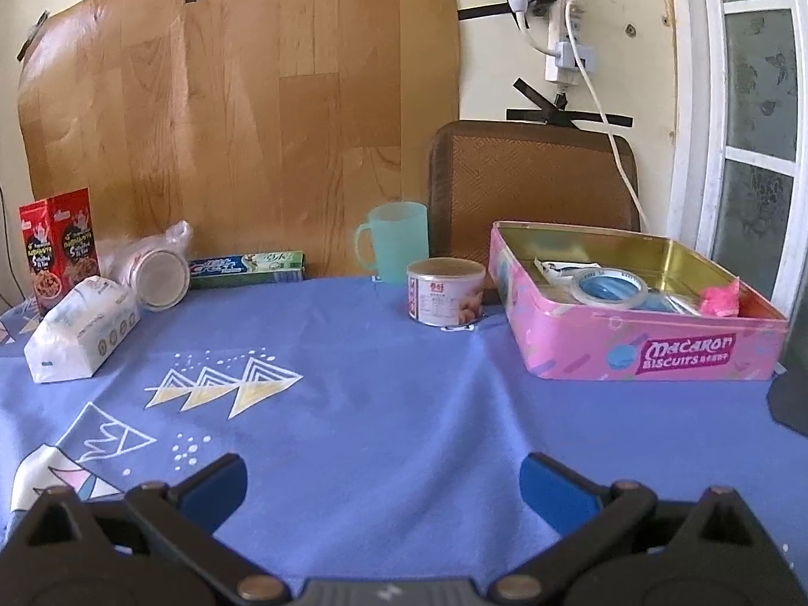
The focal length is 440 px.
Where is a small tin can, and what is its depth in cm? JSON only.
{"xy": [446, 299], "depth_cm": 44.0}
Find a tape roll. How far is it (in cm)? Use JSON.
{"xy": [609, 288], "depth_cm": 45.6}
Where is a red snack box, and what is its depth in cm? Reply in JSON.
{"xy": [59, 245], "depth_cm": 45.1}
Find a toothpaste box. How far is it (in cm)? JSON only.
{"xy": [246, 266], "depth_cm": 60.1}
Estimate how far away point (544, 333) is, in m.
0.34
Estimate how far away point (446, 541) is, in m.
0.23
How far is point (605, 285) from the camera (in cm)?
46.3
